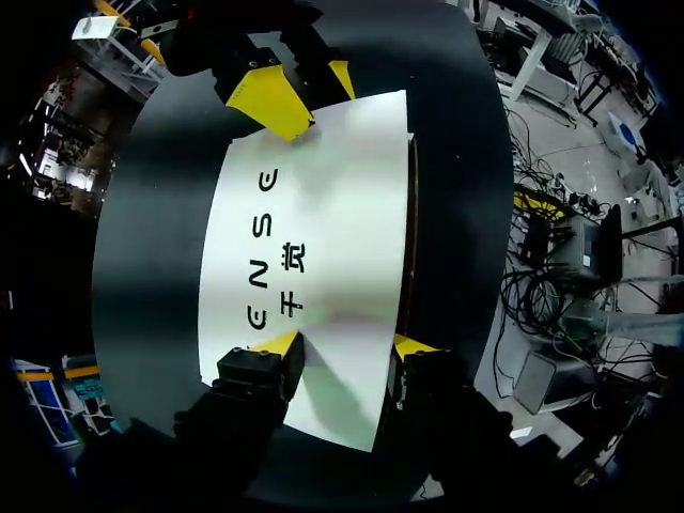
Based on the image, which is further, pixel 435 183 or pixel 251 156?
pixel 435 183

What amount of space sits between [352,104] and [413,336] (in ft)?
0.516

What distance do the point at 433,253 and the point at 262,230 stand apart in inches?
4.55

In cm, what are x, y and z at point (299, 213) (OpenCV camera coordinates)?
(-2.3, -2.0, 11.5)

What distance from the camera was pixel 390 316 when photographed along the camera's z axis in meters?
0.095

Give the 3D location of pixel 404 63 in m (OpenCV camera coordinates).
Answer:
(0.066, -0.205, 0.177)

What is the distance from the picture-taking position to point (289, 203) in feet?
0.388

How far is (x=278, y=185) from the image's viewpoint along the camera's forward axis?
0.404 feet

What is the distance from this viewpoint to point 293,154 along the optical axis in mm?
122

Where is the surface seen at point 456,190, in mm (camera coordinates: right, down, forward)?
(87, -47, 155)

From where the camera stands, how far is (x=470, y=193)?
0.502 feet

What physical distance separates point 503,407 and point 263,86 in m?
1.238

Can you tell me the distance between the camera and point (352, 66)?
0.608ft

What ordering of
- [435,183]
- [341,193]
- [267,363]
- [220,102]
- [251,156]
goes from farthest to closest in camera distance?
[220,102] > [435,183] > [251,156] > [341,193] > [267,363]

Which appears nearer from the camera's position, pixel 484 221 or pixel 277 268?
pixel 277 268

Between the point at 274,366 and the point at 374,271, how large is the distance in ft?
0.188

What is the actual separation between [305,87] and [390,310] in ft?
0.737

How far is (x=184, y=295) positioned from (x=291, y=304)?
155 mm

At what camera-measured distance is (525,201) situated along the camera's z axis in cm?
76.6

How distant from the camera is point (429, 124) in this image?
16.4 cm

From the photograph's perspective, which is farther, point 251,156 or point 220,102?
point 220,102

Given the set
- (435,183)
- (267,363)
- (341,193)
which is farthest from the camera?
(435,183)

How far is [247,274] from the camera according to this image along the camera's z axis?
12.5 cm
